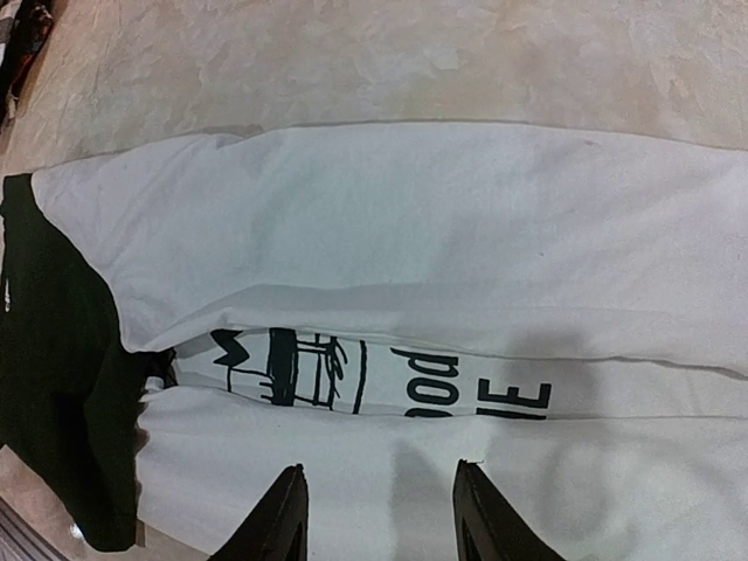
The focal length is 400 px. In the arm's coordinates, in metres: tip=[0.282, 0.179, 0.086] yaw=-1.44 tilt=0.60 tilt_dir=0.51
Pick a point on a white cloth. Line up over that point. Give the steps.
White cloth: at (473, 239)
Where the gripper would land: (421, 421)
Error right in the image ≈ 0.025 m
Error up in the image ≈ 0.076 m
Image right, in the arm's axes = (cos(yaw), sin(yaw)) = (cos(-1.44), sin(-1.44)) = (0.130, -0.991)
Image up, in the arm's axes = (-sin(yaw), cos(yaw)) = (0.991, 0.130)
Move = error right × image right + error up × image up = 0.025 × (0.130, -0.991) + 0.076 × (0.991, 0.130) = (0.079, -0.015) m
Goal = tip + move = (0.282, 0.179) + (0.079, -0.015) = (0.361, 0.164) m
Length of the move = √(0.079² + (-0.015)²) = 0.080 m
Lined up already (within 0.02 m)? 0.080 ≥ 0.02, so no
